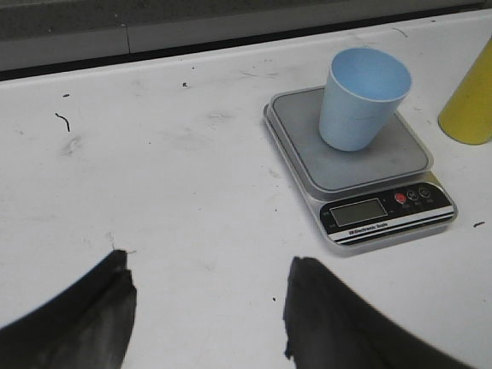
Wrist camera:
Question: width of the cup less than 0.04 meters?
[A] Yes
[B] No
Answer: B

Question: Toward the scale at pixel column 373, row 197, does the cup need to move up or down in the image?
[A] up
[B] down
Answer: B

